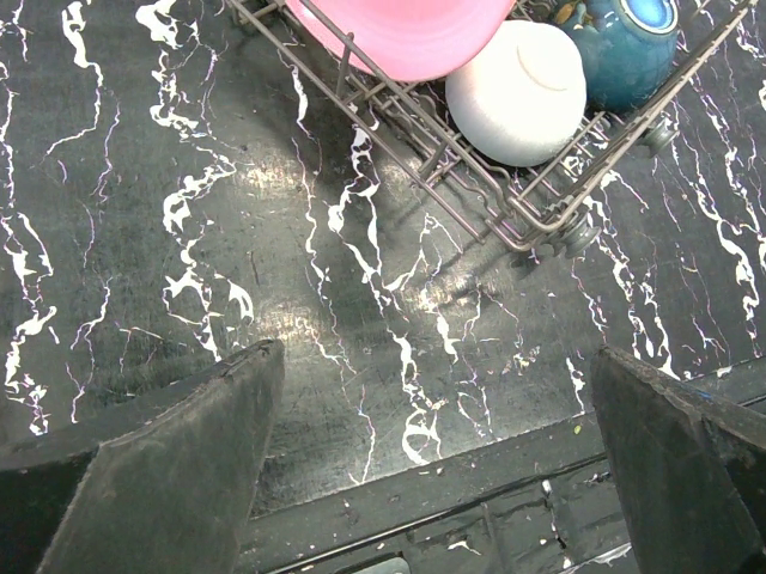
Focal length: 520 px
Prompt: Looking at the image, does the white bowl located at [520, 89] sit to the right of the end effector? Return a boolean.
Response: true

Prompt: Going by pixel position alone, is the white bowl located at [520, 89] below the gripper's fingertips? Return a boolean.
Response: false

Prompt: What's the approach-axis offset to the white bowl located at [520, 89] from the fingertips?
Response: roughly 0.269 m

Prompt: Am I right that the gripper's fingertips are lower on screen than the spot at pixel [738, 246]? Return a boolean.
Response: true

